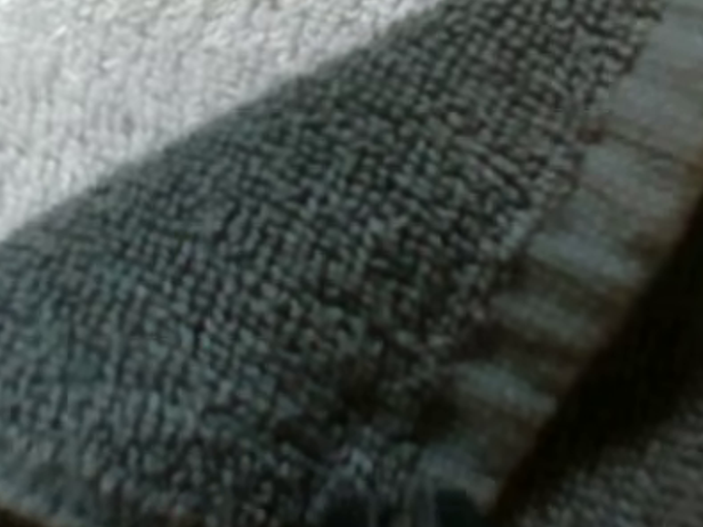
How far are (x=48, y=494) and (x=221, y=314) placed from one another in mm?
29

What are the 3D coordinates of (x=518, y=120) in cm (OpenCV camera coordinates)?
(1.9, -1.7, 12.8)

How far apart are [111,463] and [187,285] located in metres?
0.023

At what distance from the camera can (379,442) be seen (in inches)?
4.95

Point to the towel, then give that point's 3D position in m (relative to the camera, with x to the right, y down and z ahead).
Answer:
[287,328], at (-0.007, 0.008, 0.126)

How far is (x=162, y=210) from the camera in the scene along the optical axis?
0.131 metres

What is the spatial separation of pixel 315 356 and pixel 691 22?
58 mm

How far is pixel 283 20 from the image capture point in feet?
0.445

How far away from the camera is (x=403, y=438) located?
126mm

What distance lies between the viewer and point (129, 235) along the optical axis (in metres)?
0.131

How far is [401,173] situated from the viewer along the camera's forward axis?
0.128 meters

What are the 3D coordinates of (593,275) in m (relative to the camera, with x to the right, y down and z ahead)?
(0.028, 0.001, 0.126)

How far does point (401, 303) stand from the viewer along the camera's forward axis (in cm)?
12.6

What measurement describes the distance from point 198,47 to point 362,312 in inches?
1.59

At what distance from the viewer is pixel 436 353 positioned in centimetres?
12.6
